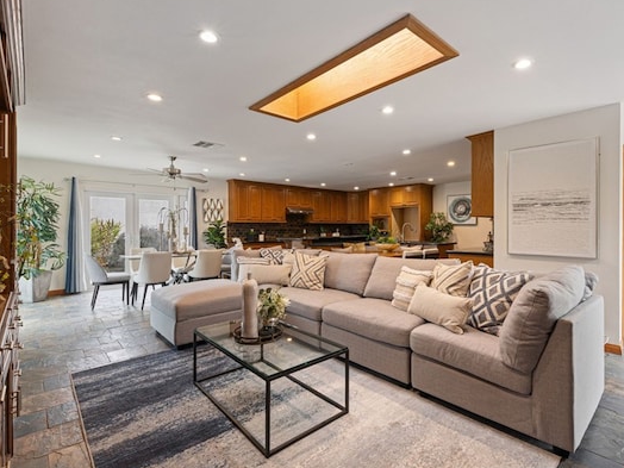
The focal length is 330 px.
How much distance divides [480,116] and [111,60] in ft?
10.7

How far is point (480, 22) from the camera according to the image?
1.82 metres

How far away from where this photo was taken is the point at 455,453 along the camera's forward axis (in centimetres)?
175

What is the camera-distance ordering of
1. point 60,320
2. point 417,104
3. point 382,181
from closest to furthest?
point 417,104
point 60,320
point 382,181

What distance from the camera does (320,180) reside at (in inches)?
313

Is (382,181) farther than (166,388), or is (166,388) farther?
(382,181)

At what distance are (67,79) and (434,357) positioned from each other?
3452 mm

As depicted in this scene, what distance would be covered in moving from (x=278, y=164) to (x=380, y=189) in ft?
13.5

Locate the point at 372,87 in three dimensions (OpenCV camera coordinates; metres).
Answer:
(0.50, -1.20, 2.68)

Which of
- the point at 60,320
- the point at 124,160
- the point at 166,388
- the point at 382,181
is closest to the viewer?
the point at 166,388

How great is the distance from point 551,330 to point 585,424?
0.62m

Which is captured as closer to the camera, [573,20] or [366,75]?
[573,20]

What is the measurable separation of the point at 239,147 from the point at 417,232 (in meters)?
5.91

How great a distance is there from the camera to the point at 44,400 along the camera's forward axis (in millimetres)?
2454

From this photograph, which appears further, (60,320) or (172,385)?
(60,320)

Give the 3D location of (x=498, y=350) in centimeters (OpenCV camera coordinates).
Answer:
(114, 71, 194)

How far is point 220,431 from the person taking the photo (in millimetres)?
2008

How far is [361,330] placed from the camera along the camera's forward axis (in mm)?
2692

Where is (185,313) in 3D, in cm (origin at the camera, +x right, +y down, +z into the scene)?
(-123, 78, 328)

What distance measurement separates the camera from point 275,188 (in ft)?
27.9

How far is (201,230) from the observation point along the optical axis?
7.72 metres

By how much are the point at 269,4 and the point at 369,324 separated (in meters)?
2.23

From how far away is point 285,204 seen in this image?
8.69 meters
